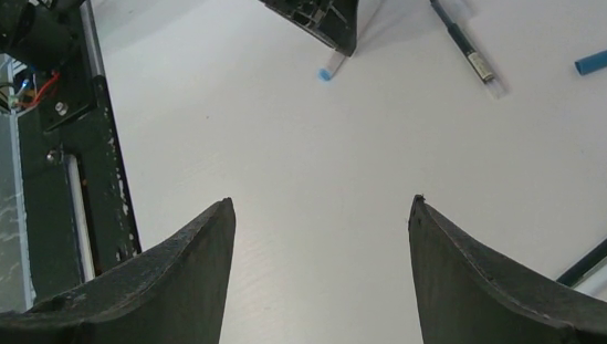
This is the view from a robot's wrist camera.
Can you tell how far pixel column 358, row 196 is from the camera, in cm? 39.2 centimetres.
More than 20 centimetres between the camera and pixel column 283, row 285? Yes.
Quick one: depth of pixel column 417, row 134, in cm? 39.0 centimetres.
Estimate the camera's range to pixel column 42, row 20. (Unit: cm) 52.5 centimetres.
